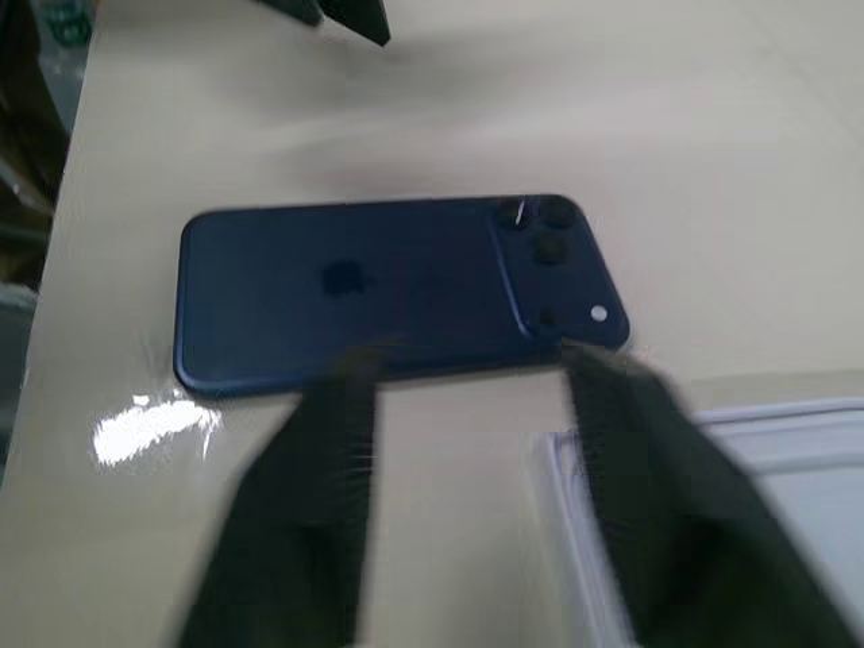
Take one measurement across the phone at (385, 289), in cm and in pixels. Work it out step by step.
True span ≈ 15.7 cm
Opposite edges: (177, 307), (606, 271)
Span in the image = √((606 − 177)² + (307 − 271)²) = 431 px
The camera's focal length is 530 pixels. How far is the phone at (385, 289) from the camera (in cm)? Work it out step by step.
Depth = focal length × true span ÷ span in the image = 530 × 15.7 ÷ 431 = 19.3 cm
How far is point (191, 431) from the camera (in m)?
0.168
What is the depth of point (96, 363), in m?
0.178
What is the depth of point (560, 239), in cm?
20.9
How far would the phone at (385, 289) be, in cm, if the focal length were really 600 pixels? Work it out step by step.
Depth = focal length × true span ÷ span in the image = 600 × 15.7 ÷ 431 = 21.9 cm
